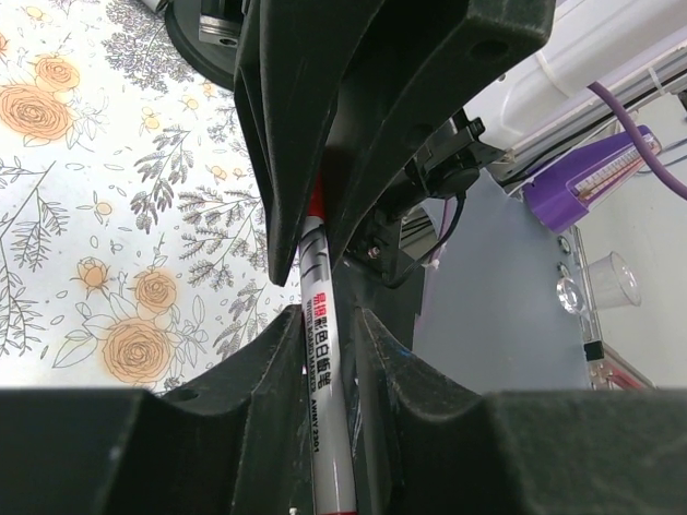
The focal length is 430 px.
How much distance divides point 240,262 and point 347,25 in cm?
26.3

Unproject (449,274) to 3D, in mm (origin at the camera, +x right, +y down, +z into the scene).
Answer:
(127, 20, 518)

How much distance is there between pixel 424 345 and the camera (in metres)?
0.435

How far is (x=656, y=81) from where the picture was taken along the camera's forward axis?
58.9 centimetres

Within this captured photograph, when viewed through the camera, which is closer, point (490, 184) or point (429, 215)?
point (429, 215)

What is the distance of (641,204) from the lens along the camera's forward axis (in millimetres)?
2176

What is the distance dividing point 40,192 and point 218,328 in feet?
0.458

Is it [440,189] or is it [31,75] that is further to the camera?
[440,189]

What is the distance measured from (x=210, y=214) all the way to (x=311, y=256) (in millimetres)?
213

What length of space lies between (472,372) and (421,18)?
1.415 feet

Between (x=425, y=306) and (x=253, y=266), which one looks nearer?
(x=253, y=266)

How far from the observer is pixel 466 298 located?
524mm

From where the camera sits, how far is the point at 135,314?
264 mm

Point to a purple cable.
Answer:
(637,138)

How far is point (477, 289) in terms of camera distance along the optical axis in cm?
54.6

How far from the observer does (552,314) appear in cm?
66.3

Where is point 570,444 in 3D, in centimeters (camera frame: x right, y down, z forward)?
(1.7, 1.4, 3.2)

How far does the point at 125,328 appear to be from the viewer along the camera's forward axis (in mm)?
257
